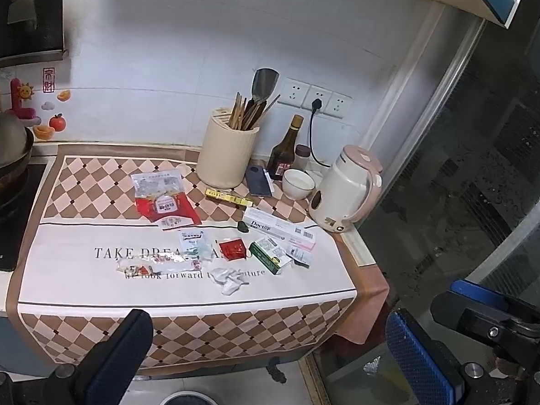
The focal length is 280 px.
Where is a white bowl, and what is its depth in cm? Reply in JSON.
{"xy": [296, 183], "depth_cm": 92.6}
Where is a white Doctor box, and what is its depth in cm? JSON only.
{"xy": [279, 229], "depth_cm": 76.7}
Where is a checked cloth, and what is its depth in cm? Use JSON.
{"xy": [184, 329], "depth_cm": 56.8}
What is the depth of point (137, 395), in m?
0.89
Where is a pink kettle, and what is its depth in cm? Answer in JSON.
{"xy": [343, 192], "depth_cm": 77.5}
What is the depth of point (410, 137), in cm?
81.9
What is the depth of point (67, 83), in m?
0.59
